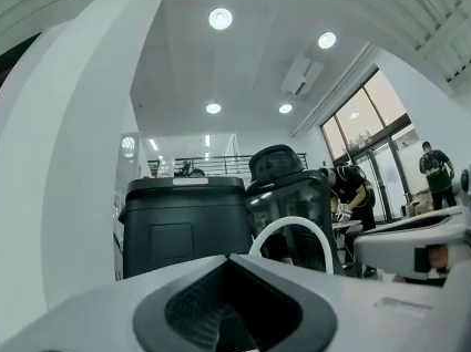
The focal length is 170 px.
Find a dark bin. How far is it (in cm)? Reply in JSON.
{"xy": [176, 220], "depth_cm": 59.8}
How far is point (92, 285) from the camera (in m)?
0.266
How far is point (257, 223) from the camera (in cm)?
83.8
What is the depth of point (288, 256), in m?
0.740
